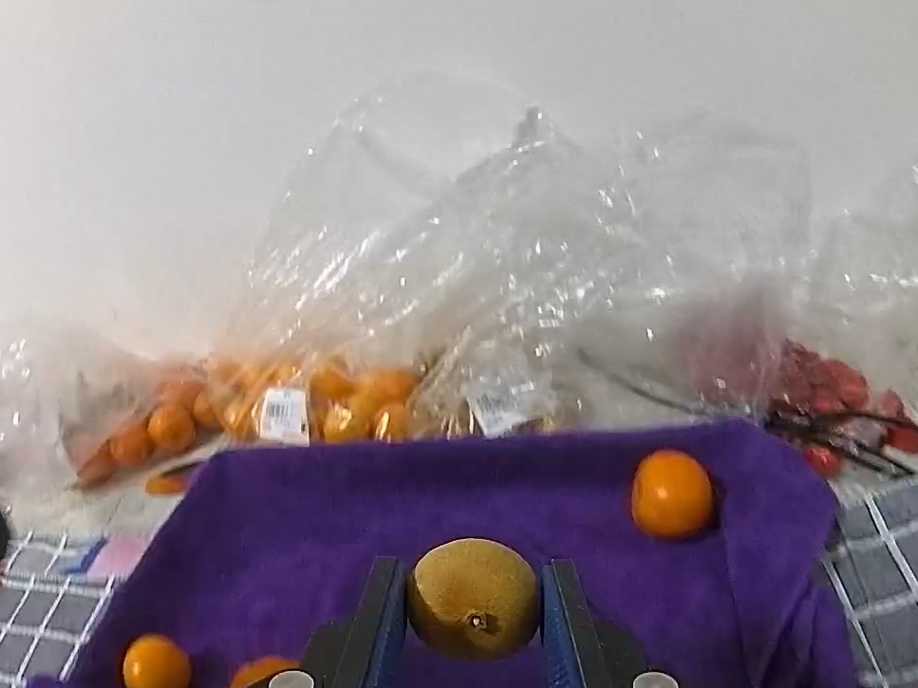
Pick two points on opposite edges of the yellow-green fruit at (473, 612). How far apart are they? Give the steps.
True span ~ 2.4 cm
Edge pixels: (473, 538), (473, 659)
Span in pixels = 659 - 538 = 121 px
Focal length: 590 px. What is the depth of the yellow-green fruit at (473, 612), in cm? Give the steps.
Distance = focal length * true span / span in pixels = 590 * 2.4 / 121 = 11.7 cm
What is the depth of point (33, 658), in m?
0.261
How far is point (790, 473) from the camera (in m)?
0.260
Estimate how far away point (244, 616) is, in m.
0.277
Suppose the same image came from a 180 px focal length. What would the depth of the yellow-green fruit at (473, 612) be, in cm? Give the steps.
Distance = focal length * true span / span in pixels = 180 * 2.4 / 121 = 3.6 cm
